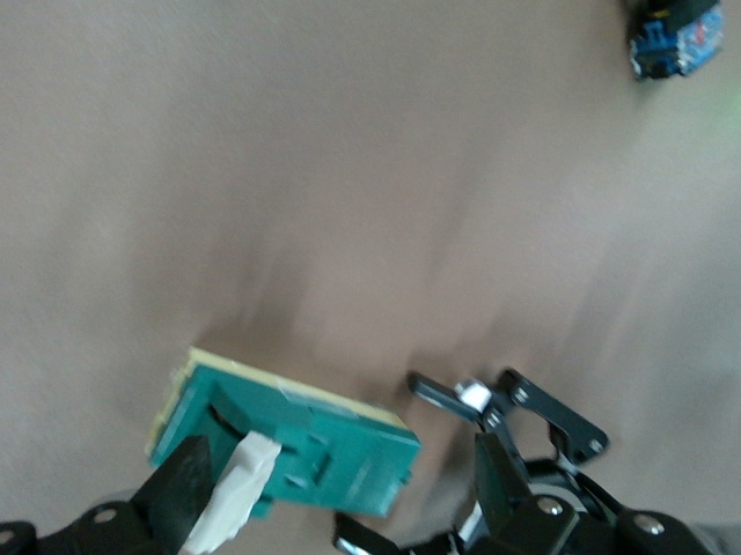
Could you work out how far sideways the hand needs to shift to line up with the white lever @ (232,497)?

1.3 in left

